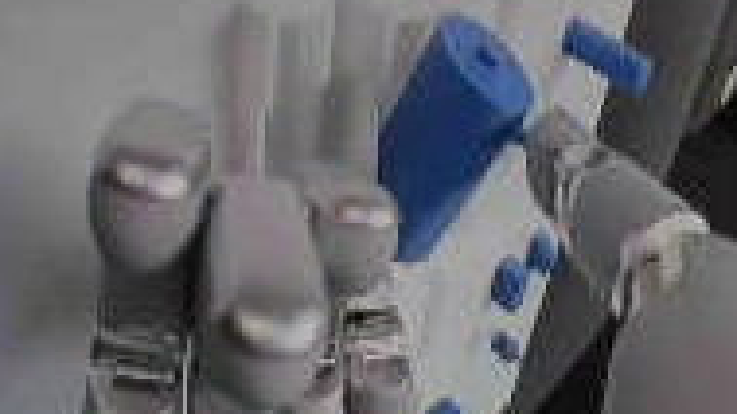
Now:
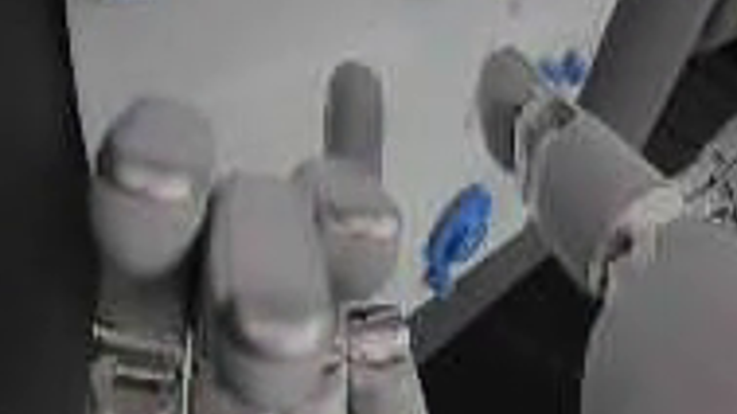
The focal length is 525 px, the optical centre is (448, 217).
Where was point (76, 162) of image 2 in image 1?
out of view
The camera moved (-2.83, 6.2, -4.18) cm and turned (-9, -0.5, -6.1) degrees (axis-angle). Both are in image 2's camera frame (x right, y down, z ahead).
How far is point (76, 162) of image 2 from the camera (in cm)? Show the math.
Same point in image 1: out of view, so can't triangulate
Depth ~ 15.0 cm
